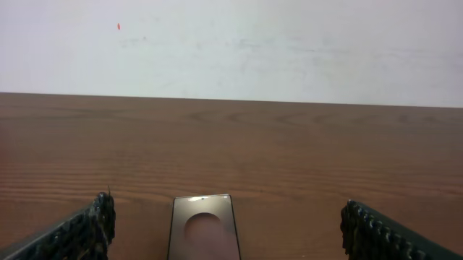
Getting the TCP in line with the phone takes 1.3 inches to the left and 6.4 inches down.
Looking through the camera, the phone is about 10.6 inches away.
